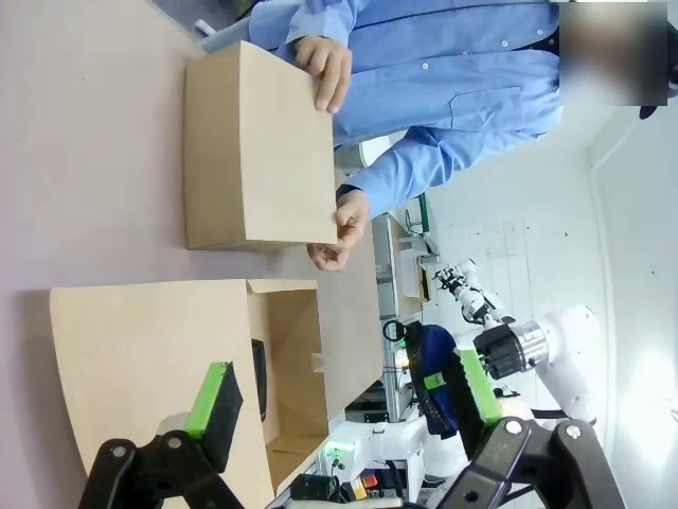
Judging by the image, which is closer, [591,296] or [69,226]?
[69,226]

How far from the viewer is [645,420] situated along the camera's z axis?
217.2cm

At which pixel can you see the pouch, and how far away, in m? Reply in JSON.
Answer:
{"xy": [427, 367], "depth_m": 0.634}

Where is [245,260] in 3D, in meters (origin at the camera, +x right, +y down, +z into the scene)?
(-0.130, 0.000, 0.524)

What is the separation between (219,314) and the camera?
338 millimetres

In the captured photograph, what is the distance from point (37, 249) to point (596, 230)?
12.280ft

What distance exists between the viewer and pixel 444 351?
0.66 m

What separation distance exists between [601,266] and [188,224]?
3.55 meters

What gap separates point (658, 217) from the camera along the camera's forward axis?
83.61 inches

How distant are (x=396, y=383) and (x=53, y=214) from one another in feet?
7.08

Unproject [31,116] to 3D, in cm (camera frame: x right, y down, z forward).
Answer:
(-25.0, -11.7, 22.4)

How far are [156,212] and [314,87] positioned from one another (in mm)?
342

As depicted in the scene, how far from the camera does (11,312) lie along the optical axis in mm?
204

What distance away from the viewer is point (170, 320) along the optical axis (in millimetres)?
291

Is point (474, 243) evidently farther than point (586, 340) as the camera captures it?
Yes

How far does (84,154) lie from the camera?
0.28 m

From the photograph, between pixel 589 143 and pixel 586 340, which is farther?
pixel 589 143

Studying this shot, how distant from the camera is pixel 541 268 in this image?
3085mm
